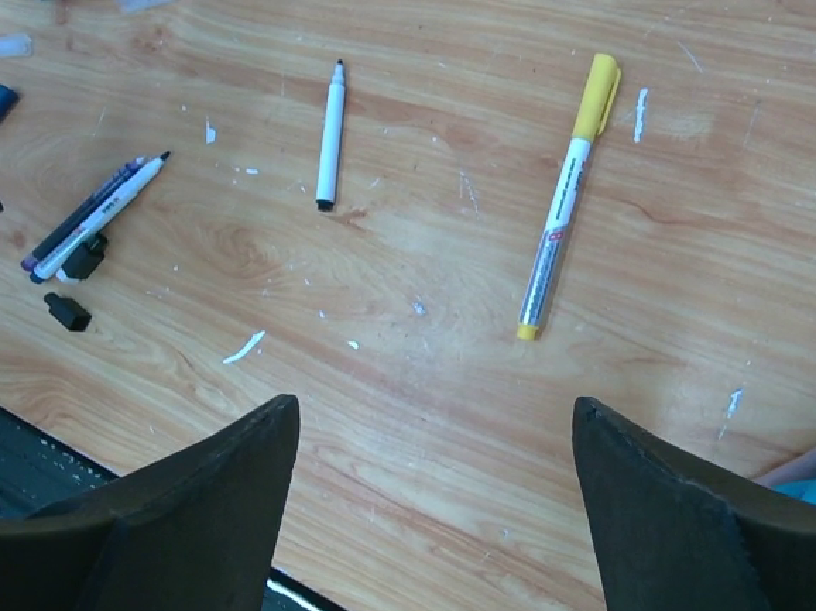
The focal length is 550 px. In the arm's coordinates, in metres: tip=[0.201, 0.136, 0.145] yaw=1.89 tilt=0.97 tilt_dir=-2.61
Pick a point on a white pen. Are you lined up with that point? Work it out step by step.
White pen: at (140, 179)
Spot straight below the gripper: (503, 392)
Offset right in the image ≈ -0.231 m
Offset up in the image ≈ 0.131 m
Image right, in the arm's axes = (cos(yaw), sin(yaw)) = (cos(1.89), sin(1.89)) = (-0.314, 0.949)
Image up, in the arm's axes = (-sin(yaw), cos(yaw)) = (-0.949, -0.314)
Move = offset right × image right + offset up × image up = -0.231 × (-0.314, 0.949) + 0.131 × (-0.949, -0.314) = (-0.052, -0.260) m
New position = tip + move = (0.201, 0.136) + (-0.052, -0.260) = (0.149, -0.124) m
Length of the move = √((-0.052)² + (-0.260)²) = 0.265 m
Lined up (within 0.02 m)? 0.265 ≥ 0.02, so no
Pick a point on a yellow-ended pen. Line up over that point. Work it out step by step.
Yellow-ended pen: at (604, 76)
Spot straight below the gripper: (503, 392)
Offset right in the image ≈ 0.052 m
Offset up in the image ≈ 0.150 m
Image right, in the arm's axes = (cos(yaw), sin(yaw)) = (cos(1.89), sin(1.89)) = (-0.314, 0.949)
Image up, in the arm's axes = (-sin(yaw), cos(yaw)) = (-0.949, -0.314)
Move = offset right × image right + offset up × image up = 0.052 × (-0.314, 0.949) + 0.150 × (-0.949, -0.314) = (-0.159, 0.002) m
New position = tip + move = (0.201, 0.136) + (-0.159, 0.002) = (0.042, 0.138) m
Length of the move = √((-0.159)² + 0.002²) = 0.159 m
Lined up to begin with (within 0.02 m)? 0.159 ≥ 0.02, so no
